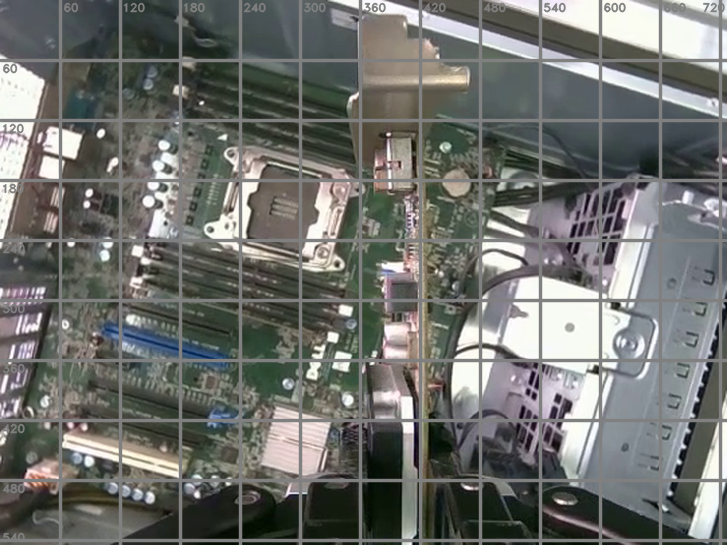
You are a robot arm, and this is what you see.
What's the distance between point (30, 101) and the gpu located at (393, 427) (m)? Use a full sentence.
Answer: Measured in 3D, the distance from point (30, 101) to the gpu located at (393, 427) is 0.330 metres.
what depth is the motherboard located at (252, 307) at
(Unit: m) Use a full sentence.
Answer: The photo places the motherboard located at (252, 307) at a depth of 0.379 metres.
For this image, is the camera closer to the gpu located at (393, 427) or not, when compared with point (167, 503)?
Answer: yes
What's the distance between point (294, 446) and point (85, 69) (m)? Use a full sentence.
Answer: The real-world distance between point (294, 446) and point (85, 69) is approximately 0.294 metres.
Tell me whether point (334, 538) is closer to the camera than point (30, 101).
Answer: yes
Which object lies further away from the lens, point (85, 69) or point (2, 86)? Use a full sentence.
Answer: Measured from the camera, the farther of point (85, 69) and point (2, 86) is point (85, 69).
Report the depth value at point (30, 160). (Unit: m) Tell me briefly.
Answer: The range from the camera to point (30, 160) is 0.346 metres.
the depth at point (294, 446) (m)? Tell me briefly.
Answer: Point (294, 446) is at a depth of 0.374 metres.
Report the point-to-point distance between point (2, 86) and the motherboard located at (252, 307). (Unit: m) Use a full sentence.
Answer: As the crow flies, point (2, 86) to the motherboard located at (252, 307) is 0.198 metres.
